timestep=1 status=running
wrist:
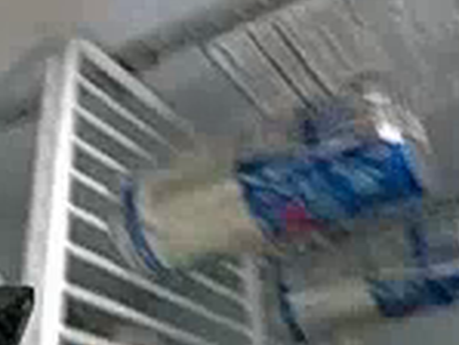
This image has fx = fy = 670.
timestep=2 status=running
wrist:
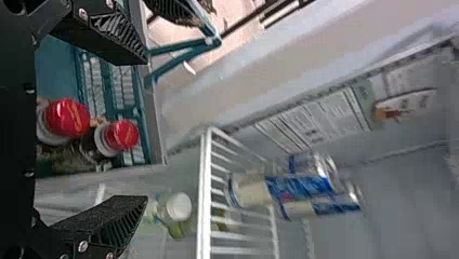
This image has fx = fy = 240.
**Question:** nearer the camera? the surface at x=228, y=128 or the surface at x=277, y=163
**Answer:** the surface at x=277, y=163

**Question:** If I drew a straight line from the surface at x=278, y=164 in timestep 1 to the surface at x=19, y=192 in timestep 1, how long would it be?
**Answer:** approximately 10.0 inches

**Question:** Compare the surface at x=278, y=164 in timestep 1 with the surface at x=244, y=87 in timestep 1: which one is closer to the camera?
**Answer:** the surface at x=278, y=164 in timestep 1

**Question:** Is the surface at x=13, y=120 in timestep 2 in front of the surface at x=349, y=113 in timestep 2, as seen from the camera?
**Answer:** yes

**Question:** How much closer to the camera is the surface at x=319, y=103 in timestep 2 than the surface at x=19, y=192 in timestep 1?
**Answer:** 5.9 inches

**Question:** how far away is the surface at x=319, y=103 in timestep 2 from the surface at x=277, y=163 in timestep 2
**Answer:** approximately 4.1 inches

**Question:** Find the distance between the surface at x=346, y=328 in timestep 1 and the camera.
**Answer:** approximately 15.9 inches

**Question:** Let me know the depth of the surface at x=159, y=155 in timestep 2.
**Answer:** approximately 12.6 inches

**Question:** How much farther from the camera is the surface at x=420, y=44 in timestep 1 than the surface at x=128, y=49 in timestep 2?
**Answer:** 8.5 inches

